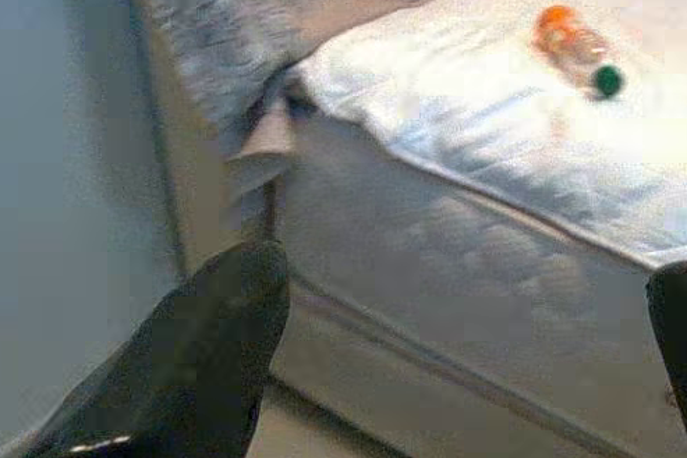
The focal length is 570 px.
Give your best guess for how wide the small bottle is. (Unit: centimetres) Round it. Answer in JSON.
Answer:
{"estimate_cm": 6}
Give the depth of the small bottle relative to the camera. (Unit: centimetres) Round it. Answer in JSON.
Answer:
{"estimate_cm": 66}
